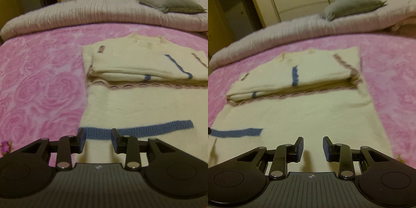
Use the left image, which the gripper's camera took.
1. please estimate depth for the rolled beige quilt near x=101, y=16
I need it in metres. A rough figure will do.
About 0.51 m from the camera.
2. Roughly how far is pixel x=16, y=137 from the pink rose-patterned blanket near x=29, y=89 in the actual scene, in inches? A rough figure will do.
Approximately 6 in.
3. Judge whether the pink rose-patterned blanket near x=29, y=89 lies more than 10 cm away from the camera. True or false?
true
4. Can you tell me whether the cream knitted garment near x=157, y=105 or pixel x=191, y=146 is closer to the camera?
The nearer one is pixel x=191, y=146.
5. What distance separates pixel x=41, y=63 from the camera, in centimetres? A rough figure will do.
The camera is 37 cm from pixel x=41, y=63.
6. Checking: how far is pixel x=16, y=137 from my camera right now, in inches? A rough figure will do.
Estimated at 8 in.
